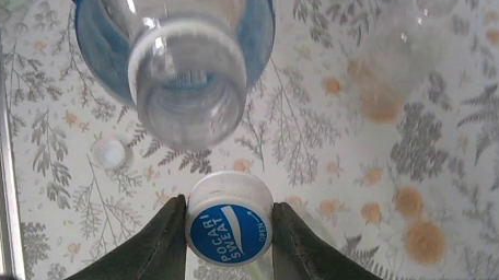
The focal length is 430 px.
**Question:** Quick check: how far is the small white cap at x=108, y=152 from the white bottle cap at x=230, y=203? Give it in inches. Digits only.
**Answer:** 12.7

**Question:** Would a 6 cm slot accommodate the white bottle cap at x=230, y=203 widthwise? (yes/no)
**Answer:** Yes

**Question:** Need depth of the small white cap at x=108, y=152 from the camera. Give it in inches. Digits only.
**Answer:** 16.9

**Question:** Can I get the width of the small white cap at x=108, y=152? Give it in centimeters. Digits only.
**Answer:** 3.4

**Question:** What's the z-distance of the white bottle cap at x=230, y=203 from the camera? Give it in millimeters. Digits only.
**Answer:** 132

